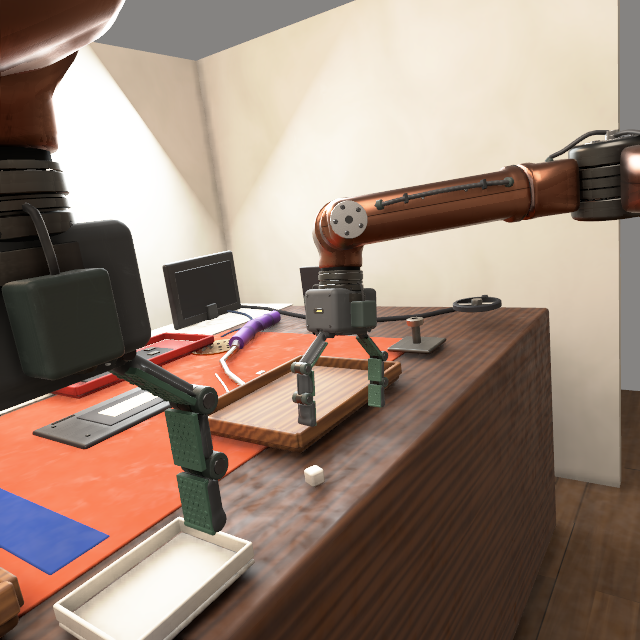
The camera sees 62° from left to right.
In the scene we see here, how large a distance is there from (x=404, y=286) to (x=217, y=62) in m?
1.32

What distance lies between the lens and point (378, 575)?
2.352 ft

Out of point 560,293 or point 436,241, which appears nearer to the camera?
point 560,293

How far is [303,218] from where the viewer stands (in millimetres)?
2321

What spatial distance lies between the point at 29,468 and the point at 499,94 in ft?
5.59

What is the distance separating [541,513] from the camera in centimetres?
151.1

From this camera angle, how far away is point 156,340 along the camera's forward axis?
65.74 inches

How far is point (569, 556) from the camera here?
5.102 feet

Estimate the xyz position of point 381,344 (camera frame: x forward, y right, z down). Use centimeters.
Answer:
(136.3, 15.8, 6.3)

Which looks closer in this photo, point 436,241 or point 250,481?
point 250,481

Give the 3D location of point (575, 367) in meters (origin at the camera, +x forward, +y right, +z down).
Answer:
(1.834, 0.884, 0.164)

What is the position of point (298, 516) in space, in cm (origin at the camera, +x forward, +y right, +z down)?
(66.8, -2.7, 24.8)

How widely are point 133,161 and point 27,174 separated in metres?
2.17

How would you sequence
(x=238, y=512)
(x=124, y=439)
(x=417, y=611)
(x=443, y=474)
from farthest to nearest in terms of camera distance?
(x=124, y=439)
(x=443, y=474)
(x=417, y=611)
(x=238, y=512)

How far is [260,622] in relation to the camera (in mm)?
520

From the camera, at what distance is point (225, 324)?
6.102ft

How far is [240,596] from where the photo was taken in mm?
542

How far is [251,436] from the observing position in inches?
34.03

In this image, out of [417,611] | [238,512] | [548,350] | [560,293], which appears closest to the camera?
[238,512]

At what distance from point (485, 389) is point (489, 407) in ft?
0.16

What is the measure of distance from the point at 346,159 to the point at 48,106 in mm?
2022

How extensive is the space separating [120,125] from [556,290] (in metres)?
1.77

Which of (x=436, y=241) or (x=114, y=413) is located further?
(x=436, y=241)
